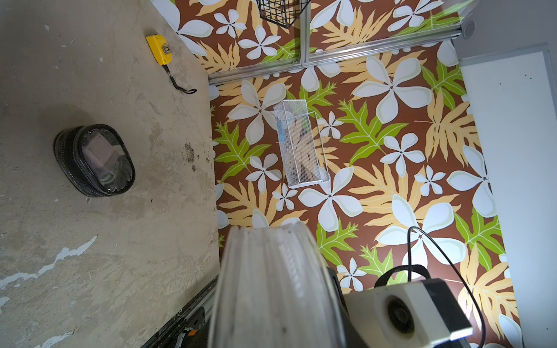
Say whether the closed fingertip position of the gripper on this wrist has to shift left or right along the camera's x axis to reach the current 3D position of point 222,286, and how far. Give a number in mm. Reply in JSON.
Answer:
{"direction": "left", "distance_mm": 16}

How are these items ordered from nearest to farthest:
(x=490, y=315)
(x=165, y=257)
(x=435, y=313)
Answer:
(x=435, y=313)
(x=165, y=257)
(x=490, y=315)

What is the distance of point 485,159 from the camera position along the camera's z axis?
25.95 inches

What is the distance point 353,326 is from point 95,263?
0.381 metres

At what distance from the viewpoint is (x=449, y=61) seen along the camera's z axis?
0.715 m

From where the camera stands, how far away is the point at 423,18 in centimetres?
65.2

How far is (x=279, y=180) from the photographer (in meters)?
0.752

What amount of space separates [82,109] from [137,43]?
0.691 ft

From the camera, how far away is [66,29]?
28.8 centimetres

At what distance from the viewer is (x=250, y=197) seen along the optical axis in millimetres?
765

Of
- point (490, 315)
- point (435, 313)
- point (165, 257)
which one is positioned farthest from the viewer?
point (490, 315)

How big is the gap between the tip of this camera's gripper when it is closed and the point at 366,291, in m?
0.104

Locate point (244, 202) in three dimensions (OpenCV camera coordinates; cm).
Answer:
(-12.7, 11.2, 76.7)

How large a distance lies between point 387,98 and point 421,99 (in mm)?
116

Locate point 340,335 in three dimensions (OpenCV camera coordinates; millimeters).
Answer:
(18, 42, 54)

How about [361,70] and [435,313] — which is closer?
[435,313]

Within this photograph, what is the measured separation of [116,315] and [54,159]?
0.241 metres

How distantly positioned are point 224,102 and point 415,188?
2.585 ft

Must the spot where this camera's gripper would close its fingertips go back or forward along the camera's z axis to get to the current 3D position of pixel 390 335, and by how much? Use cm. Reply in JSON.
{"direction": "forward", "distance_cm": 3.7}

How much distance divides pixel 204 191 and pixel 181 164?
5.17 inches

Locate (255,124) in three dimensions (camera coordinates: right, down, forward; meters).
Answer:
(-0.088, -0.181, 0.795)

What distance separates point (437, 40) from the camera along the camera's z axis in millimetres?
721

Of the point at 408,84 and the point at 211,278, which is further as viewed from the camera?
the point at 408,84

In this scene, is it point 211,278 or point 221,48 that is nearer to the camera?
point 211,278

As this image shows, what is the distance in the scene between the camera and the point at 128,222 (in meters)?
0.353

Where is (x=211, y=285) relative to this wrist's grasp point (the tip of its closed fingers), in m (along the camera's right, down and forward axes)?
(-0.207, 0.285, 0.520)

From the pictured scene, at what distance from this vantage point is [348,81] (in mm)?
756
